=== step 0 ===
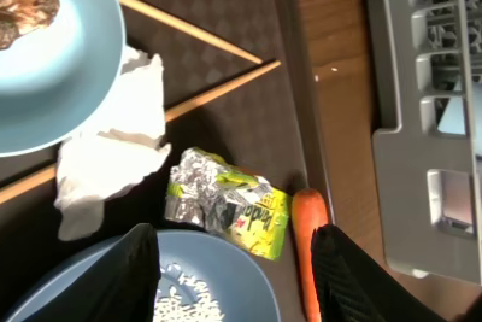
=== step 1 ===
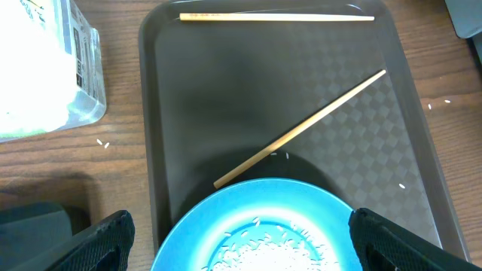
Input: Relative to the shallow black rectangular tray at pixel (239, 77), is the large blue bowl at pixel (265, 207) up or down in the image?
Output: Down
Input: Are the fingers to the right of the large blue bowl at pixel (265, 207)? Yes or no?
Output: No
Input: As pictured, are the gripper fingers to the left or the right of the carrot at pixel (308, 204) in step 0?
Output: Left
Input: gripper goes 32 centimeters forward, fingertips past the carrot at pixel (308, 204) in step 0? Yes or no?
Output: Yes
